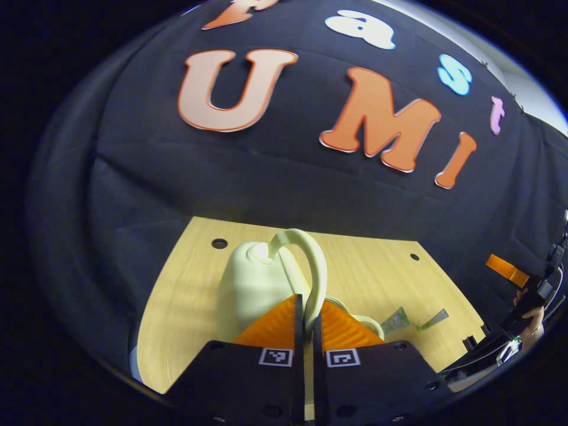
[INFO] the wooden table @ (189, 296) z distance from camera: 16.6 in
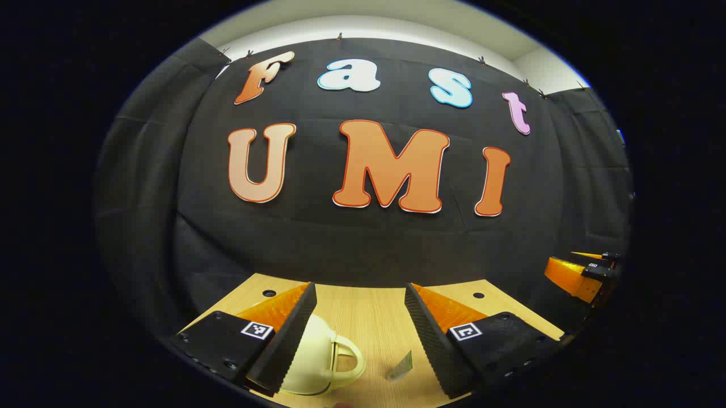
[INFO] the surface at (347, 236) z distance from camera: 24.5 in
